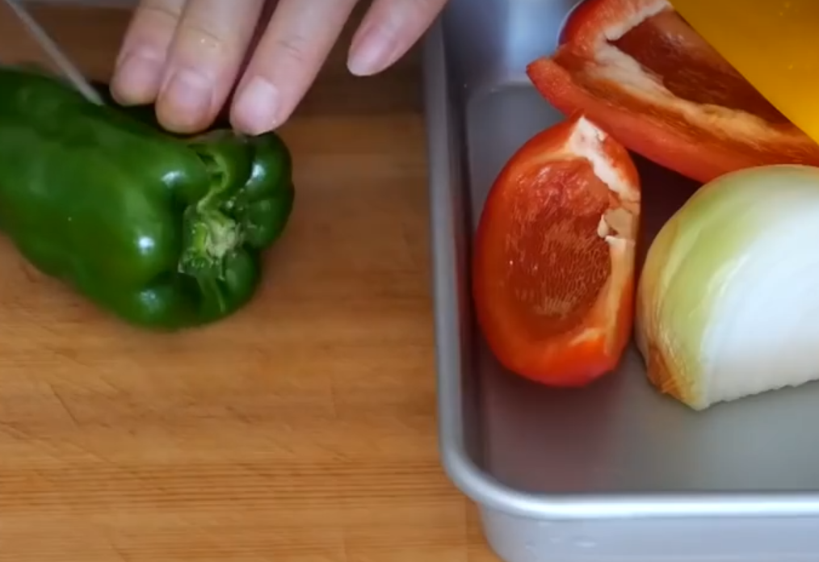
**Question:** Would a 2 cm slot accommodate the red bell pepper at (560, 256) widthwise? Write 1 for yes and 0 for no.
**Answer:** 0

**Question:** Distance of the red bell pepper at (560, 256) from the lens?
**Answer:** 52.8 cm

**Question:** So how long's the red bell pepper at (560, 256)?
**Answer:** 7.8 cm

